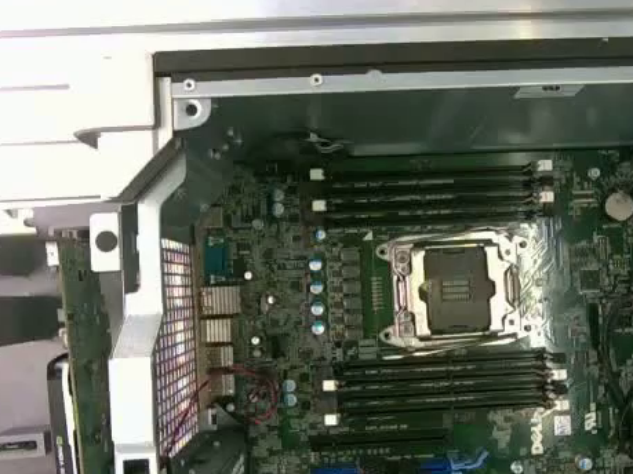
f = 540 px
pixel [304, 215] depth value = 363 millimeters
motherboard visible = yes
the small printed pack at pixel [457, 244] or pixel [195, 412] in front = no small printed pack visible
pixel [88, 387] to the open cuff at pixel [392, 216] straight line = open cuff not found
